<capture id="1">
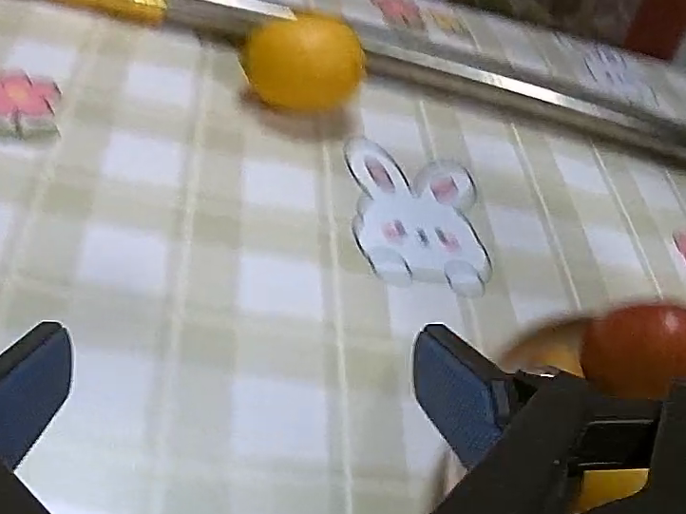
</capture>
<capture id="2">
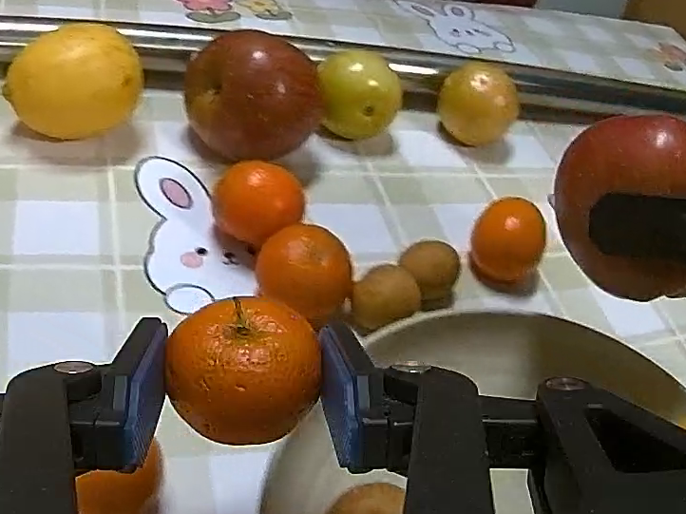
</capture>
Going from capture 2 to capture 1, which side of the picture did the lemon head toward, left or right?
Right.

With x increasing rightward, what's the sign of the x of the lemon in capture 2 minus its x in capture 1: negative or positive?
Negative.

